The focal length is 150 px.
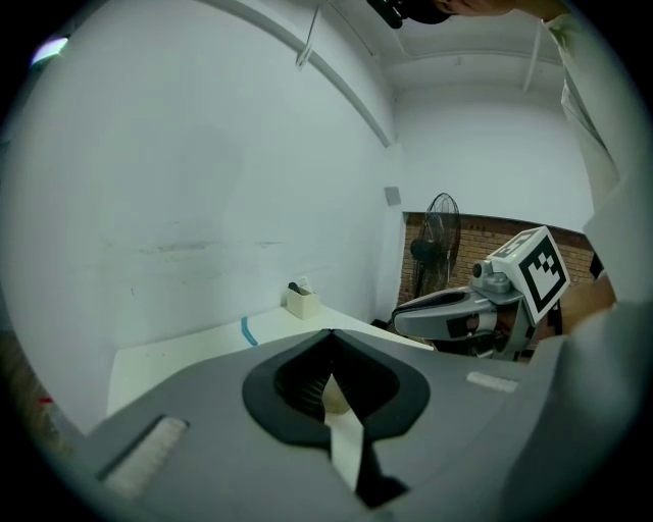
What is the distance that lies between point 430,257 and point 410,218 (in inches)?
33.45

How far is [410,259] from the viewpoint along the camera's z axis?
164.6 cm

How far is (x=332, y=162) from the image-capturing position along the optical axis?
769 mm

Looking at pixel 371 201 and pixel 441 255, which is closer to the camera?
pixel 441 255

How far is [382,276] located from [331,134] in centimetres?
142.6

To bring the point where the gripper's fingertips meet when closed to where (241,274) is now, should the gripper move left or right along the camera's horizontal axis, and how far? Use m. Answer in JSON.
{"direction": "left", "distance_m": 0.309}

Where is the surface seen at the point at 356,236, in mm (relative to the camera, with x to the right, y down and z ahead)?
(204, -164, 1085)

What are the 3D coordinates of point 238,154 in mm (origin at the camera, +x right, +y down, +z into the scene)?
(-297, -346, 411)

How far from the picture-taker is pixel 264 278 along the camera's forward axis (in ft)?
1.87

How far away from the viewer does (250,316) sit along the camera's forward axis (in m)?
0.53

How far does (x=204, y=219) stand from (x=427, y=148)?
1.90m

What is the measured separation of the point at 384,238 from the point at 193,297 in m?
1.58

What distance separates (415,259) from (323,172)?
81.9cm

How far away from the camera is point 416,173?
1324 mm

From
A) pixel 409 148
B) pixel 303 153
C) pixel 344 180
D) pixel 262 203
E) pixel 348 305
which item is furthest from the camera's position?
pixel 409 148

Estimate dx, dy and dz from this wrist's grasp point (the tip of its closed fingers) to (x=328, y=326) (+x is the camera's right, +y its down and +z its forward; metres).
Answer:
(-0.008, 0.195, 0.426)

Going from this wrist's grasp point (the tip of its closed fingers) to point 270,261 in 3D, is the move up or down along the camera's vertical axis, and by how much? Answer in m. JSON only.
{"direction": "up", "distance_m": 0.043}

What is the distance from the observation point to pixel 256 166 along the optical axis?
1.541 ft

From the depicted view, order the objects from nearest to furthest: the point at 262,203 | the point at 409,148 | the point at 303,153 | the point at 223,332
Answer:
1. the point at 223,332
2. the point at 262,203
3. the point at 303,153
4. the point at 409,148

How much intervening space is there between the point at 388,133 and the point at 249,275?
1.73 meters

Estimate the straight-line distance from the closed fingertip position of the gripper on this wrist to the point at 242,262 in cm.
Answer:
49.0

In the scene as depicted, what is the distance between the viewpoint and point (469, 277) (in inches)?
49.53

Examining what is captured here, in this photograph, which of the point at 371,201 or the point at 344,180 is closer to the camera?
the point at 344,180

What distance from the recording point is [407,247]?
1.66 m

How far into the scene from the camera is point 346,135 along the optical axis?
83.2 cm

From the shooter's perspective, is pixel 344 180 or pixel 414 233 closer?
pixel 344 180

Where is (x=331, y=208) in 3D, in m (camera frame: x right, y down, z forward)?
(0.017, -0.276, 0.818)
